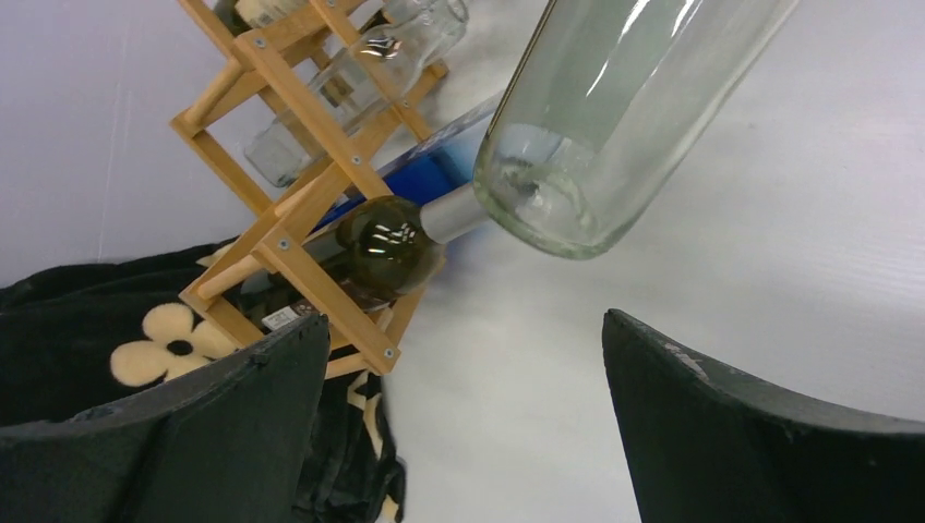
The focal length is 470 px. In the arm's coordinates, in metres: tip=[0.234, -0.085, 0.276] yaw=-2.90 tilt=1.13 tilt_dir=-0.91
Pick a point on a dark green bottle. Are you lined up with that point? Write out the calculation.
Dark green bottle: at (376, 251)
Spot straight below the gripper: (701, 308)
Error right in the picture ≈ -0.159 m
Error up in the picture ≈ 0.042 m
Picture right, in the arm's axes = (cos(yaw), sin(yaw)) = (cos(-2.90), sin(-2.90)) = (-0.971, -0.239)
Picture up, in the arm's axes = (-sin(yaw), cos(yaw)) = (0.239, -0.971)
Move = error right × picture right + error up × picture up = -0.159 × (-0.971, -0.239) + 0.042 × (0.239, -0.971) = (0.164, -0.003) m
Target = tip + move = (0.234, -0.085) + (0.164, -0.003) = (0.398, -0.088) m
Distance to move = √(0.164² + (-0.003)²) = 0.164 m
Lined up (within 0.02 m)? 0.164 ≥ 0.02, so no
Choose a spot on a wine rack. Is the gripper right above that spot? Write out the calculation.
Wine rack: at (274, 48)
Spot straight below the gripper: (701, 308)
Error right in the picture ≈ -0.219 m
Error up in the picture ≈ 0.192 m
Picture right, in the arm's axes = (cos(yaw), sin(yaw)) = (cos(-2.90), sin(-2.90)) = (-0.971, -0.239)
Picture up, in the arm's axes = (-sin(yaw), cos(yaw)) = (0.239, -0.971)
Move = error right × picture right + error up × picture up = -0.219 × (-0.971, -0.239) + 0.192 × (0.239, -0.971) = (0.259, -0.134) m
Target = tip + move = (0.234, -0.085) + (0.259, -0.134) = (0.493, -0.219) m
Distance to move = √(0.259² + (-0.134)²) = 0.292 m
Lined up (within 0.02 m)? 0.292 ≥ 0.02, so no
